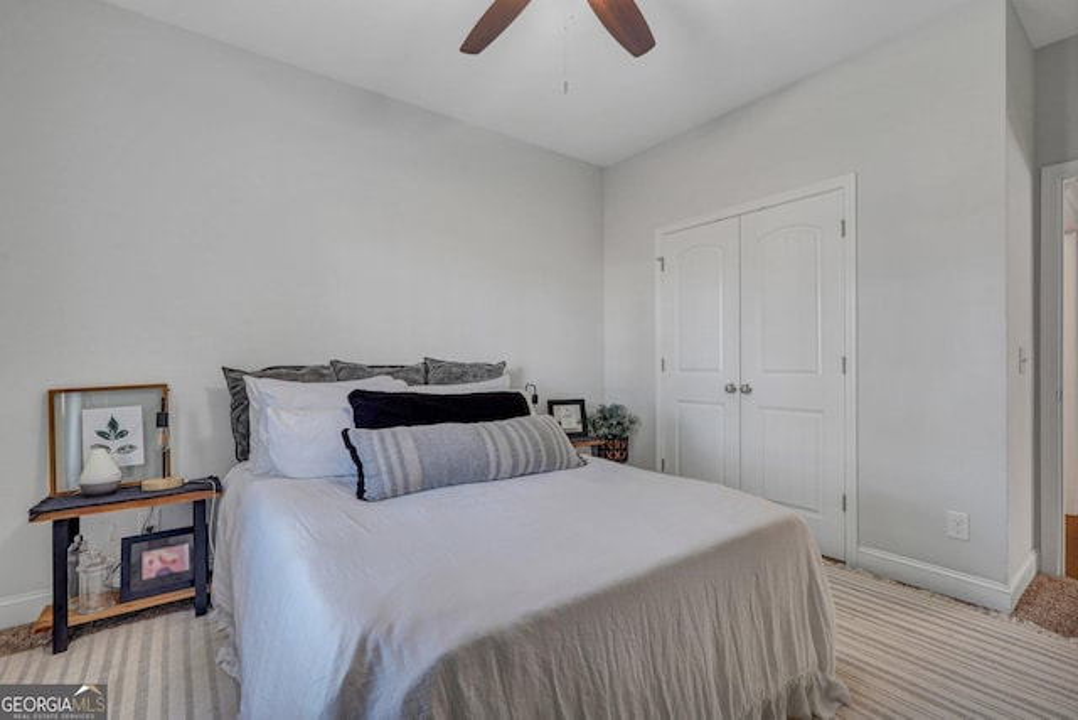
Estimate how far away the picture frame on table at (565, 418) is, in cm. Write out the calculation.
Edge pixels: (548, 413), (586, 413)
True span ≈ 28.0 cm
Apparent span = 586 - 548 = 38 px
Focal length ≈ 500 px
Distance = focal length * true span / apparent span = 500 * 28.0 / 38 = 368.4 cm
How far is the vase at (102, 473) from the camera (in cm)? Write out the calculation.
Edge pixels: (100, 445), (100, 495)
True span ≈ 19.7 cm
Apparent span = 495 - 445 = 50 px
Distance = focal length * true span / apparent span = 500 * 19.7 / 50 = 197.0 cm
